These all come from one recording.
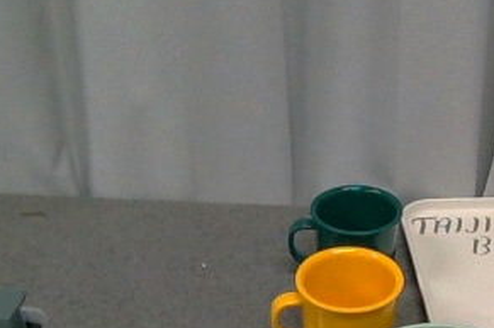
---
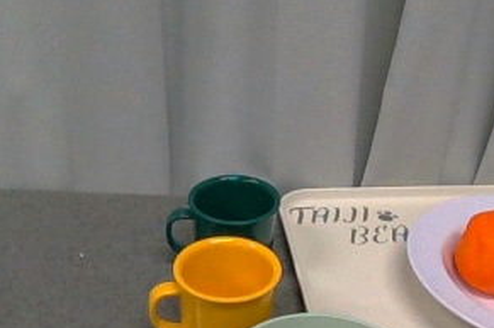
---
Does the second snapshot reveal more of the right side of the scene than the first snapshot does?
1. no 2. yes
2

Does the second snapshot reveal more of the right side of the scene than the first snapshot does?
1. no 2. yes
2

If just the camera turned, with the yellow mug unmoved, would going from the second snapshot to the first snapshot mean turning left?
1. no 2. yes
2

